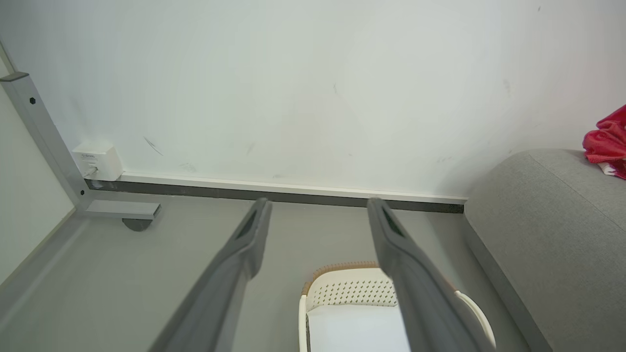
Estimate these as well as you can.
Q1. Give the depth of pixel (314, 105) relative to the camera. Use mm.
A1. 593 millimeters

Q2. What's the depth to pixel (232, 211)? Use mm.
A2. 718 millimeters

Q3. Pixel (59, 253) is how far from pixel (232, 211)? Use mm.
A3. 412 millimeters

Q4. distance camera pixel (364, 225)
Use mm.
A4. 744 millimeters

